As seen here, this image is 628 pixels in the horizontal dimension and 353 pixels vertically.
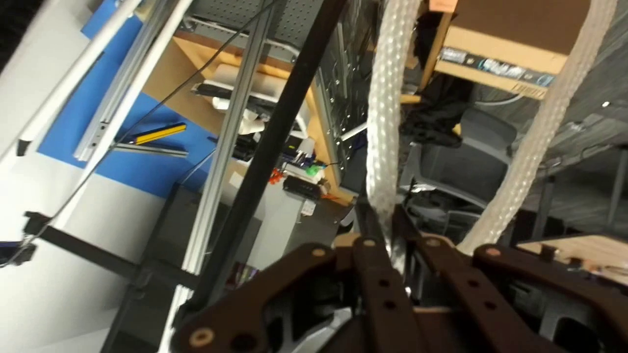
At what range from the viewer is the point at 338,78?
1568 mm

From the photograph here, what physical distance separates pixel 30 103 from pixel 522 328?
147.2cm

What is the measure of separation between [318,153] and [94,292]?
149.0 centimetres

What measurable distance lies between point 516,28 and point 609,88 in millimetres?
1661

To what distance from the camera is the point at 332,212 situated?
3.423 m

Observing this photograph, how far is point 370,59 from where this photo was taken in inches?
87.12

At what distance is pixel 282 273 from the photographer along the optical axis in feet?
0.355

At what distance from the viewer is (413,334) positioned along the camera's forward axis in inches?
2.98

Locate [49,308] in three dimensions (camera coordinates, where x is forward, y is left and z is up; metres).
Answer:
(1.773, 1.307, -0.639)

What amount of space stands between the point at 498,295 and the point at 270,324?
0.060 m

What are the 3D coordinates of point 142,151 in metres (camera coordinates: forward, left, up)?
(1.701, 0.819, 0.129)

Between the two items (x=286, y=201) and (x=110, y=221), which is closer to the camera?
(x=110, y=221)

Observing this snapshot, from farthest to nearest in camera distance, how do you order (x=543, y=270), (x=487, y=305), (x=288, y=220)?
(x=288, y=220) → (x=543, y=270) → (x=487, y=305)

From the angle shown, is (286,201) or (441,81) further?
(286,201)

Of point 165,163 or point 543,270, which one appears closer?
point 543,270

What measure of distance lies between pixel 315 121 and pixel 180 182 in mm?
1094

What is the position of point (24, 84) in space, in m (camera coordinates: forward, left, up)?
(1.124, 0.908, 0.296)

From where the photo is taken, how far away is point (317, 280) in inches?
4.52

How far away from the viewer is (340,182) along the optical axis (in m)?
2.822

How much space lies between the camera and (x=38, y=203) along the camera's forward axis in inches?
53.66

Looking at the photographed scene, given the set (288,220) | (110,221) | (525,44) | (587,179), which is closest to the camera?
(525,44)

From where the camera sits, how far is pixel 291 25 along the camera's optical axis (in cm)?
120.2

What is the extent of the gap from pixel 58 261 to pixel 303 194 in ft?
5.019
